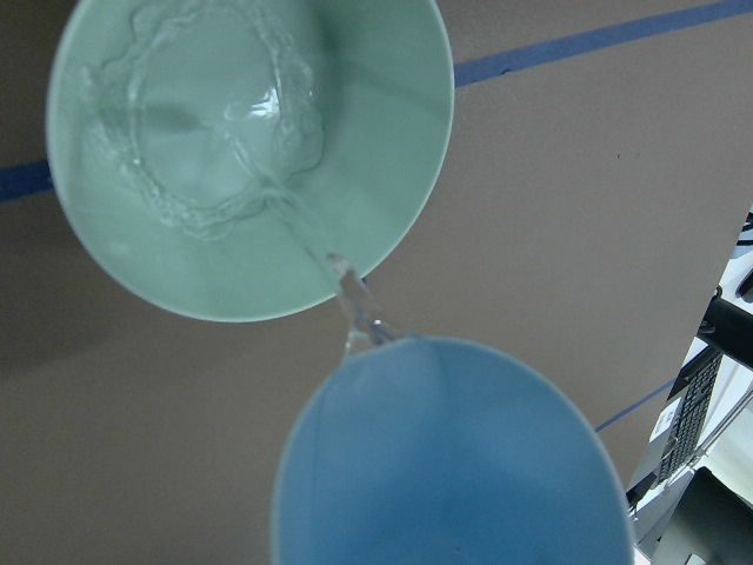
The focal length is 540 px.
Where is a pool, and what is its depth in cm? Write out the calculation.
Pixel: (212, 128)
Edge pixels: (131, 33), (294, 196)
Span in the image = √((294 - 131)² + (196 - 33)²) = 231 px
True span ≈ 7.5 cm
Distance = focal length · true span / span in the image = 540 · 7.5 / 231 = 17.5 cm
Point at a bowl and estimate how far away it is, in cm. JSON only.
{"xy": [388, 177], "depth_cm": 19.7}
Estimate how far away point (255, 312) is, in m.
0.18
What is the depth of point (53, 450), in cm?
21.4
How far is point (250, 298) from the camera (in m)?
0.18
